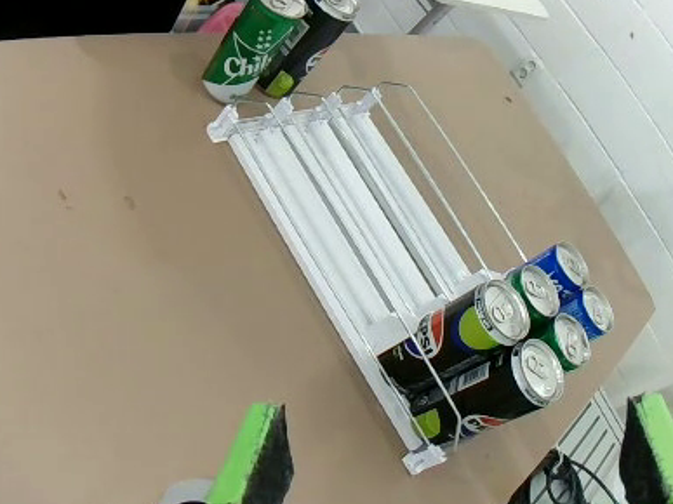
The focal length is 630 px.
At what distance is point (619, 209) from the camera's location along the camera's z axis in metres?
1.96

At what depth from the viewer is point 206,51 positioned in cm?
64.3

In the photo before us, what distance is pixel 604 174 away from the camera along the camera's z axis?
196.2 centimetres

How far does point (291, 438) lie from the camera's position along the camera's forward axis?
1.612 feet

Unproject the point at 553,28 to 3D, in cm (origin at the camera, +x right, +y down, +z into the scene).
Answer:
(73.1, -74.9, 194.6)

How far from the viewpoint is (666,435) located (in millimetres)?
99

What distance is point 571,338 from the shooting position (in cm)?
53.1

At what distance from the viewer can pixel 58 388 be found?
40.0 centimetres

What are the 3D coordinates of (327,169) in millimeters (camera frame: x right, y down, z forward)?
(-9, -87, 659)

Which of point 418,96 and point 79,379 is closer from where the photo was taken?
point 79,379

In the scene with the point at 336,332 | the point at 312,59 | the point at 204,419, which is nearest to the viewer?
the point at 204,419

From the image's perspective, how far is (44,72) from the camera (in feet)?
1.66

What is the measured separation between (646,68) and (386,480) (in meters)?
1.74

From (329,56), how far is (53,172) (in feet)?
1.36

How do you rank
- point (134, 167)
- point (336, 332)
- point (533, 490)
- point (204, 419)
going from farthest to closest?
point (533, 490)
point (336, 332)
point (134, 167)
point (204, 419)

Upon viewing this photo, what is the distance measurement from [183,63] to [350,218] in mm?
235

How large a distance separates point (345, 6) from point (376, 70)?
0.737 feet

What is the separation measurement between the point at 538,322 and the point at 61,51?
496 millimetres

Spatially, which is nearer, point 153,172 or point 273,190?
point 153,172

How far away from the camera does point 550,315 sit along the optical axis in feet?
1.73

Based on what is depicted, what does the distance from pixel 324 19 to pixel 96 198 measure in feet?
0.92

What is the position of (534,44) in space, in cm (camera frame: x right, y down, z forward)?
(68.0, -71.1, 201.2)

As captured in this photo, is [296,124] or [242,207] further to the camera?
[296,124]
